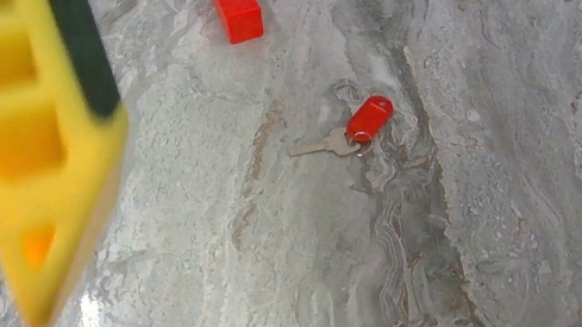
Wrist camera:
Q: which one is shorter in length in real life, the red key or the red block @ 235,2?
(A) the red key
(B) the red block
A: (A) the red key
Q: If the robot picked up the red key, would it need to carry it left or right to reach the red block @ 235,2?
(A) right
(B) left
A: (B) left
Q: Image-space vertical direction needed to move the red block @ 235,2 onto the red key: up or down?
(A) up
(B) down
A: (B) down
